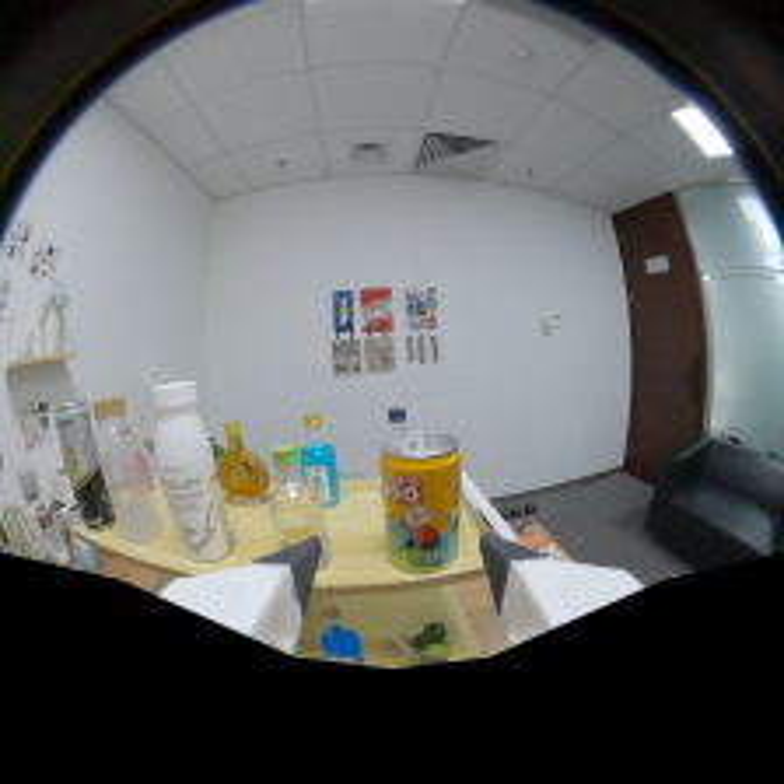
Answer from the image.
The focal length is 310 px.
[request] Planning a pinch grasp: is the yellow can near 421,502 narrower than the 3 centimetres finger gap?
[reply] Nope.
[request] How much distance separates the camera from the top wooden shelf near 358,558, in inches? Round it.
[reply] 8 inches.
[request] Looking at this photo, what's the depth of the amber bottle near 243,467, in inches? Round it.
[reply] 12 inches.
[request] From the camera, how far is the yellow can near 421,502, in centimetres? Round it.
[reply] 18 centimetres.
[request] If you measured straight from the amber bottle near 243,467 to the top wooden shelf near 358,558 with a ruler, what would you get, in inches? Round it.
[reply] 7 inches.
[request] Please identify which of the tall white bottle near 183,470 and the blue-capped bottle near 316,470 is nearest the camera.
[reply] The tall white bottle.
